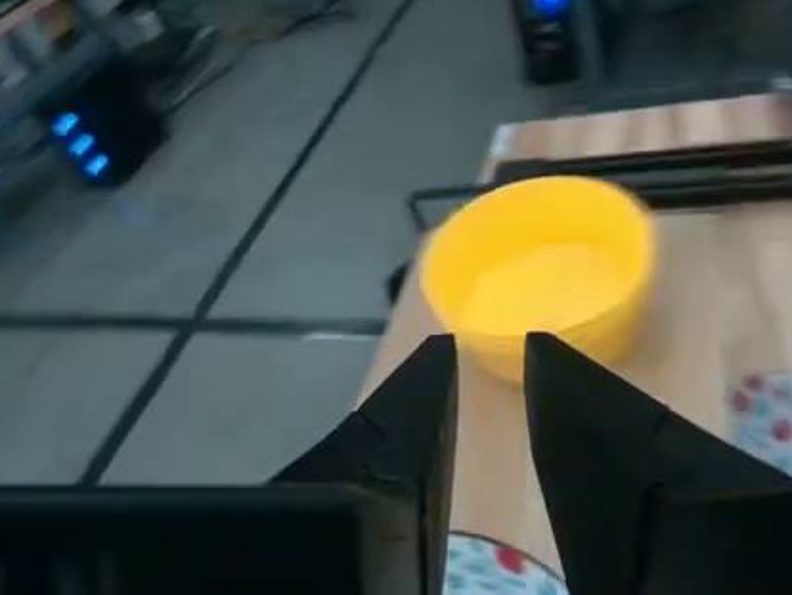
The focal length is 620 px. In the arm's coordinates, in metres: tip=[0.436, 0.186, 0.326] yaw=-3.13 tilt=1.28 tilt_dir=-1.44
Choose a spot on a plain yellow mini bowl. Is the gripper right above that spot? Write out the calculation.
Plain yellow mini bowl: pixel (540, 280)
Spot straight below the gripper: below the image
Offset right in the image ≈ -0.008 m
Offset up in the image ≈ 0.183 m
Image right, in the arm's axes = (cos(yaw), sin(yaw)) = (cos(-3.13), sin(-3.13)) = (-1.000, -0.012)
Image up, in the arm's axes = (-sin(yaw), cos(yaw)) = (0.012, -1.000)
Move = offset right × image right + offset up × image up = -0.008 × (-1.000, -0.012) + 0.183 × (0.012, -1.000) = (0.010, -0.183) m
New position = tip + move = (0.436, 0.186) + (0.010, -0.183) = (0.446, 0.003) m
Distance to move = √(0.010² + (-0.183)²) = 0.183 m
Lined up (within 0.02 m)? 0.183 ≥ 0.02, so no
